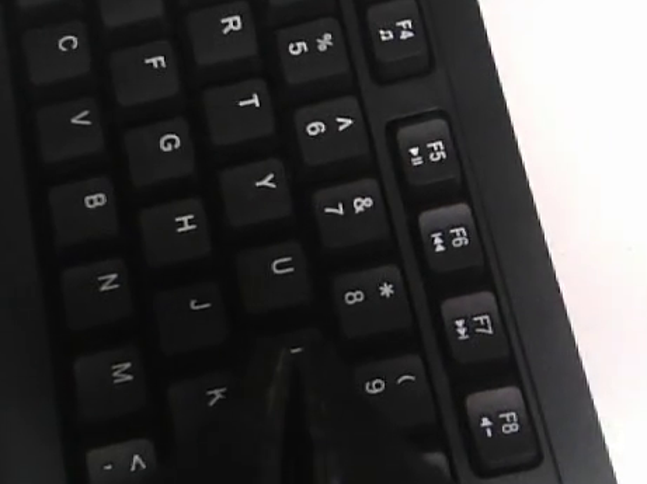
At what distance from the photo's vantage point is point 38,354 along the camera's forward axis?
0.15 m

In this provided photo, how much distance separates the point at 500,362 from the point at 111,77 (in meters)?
0.11

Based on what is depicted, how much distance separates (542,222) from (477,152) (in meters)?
0.03

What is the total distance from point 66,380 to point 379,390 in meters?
0.07

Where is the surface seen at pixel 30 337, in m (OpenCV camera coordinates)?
(-0.064, 0.021, 0.148)

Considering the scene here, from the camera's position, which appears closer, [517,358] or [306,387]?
[306,387]

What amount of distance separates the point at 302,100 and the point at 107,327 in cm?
6.6

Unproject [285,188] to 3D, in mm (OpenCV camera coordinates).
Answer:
(-8, -12, 150)

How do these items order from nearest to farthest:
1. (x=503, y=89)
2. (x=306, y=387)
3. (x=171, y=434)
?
(x=306, y=387) < (x=171, y=434) < (x=503, y=89)

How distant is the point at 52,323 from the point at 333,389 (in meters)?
0.08

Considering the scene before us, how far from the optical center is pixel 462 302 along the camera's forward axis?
0.475 ft

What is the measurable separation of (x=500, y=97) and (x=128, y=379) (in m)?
0.10

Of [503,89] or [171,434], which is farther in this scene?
[503,89]

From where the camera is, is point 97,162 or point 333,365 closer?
point 333,365

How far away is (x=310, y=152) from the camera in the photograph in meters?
0.15

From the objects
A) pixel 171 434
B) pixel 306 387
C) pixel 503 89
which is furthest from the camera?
pixel 503 89

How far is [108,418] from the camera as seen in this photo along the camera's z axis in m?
0.14

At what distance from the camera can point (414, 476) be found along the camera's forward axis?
0.07m

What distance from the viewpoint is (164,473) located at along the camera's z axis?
73 millimetres

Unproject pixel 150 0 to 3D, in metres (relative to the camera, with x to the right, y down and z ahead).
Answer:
(-0.040, -0.056, 0.159)

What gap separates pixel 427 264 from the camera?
14.6cm

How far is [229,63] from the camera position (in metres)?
0.16

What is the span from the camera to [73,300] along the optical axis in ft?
0.48
